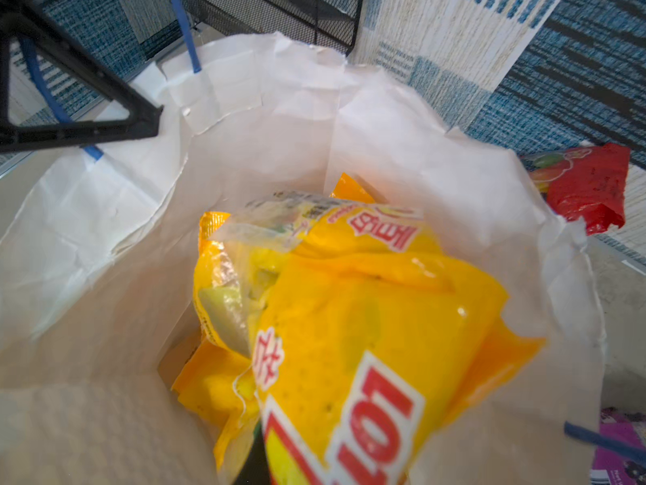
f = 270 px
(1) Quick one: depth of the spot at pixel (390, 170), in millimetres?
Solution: 207 millimetres
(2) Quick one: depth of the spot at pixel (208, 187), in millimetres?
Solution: 202 millimetres
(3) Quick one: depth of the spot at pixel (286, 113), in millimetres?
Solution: 196 millimetres
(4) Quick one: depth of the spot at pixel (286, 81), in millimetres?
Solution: 179 millimetres
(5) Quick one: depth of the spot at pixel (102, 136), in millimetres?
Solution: 132 millimetres
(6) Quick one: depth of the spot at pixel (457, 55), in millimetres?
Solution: 425 millimetres
